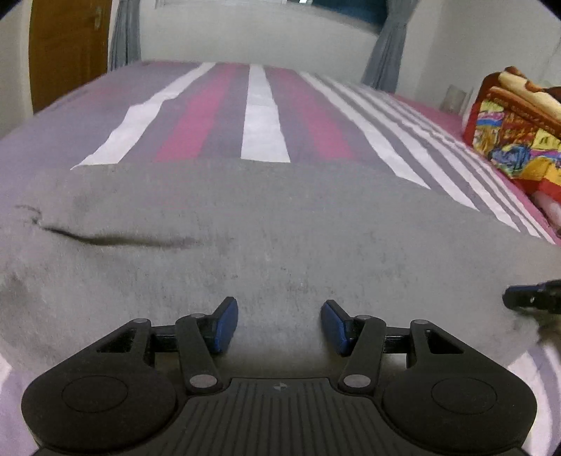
I'd like the distance from the camera to the bed sheet at column 263, row 116. 14.3 in.
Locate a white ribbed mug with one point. No white ribbed mug in view.
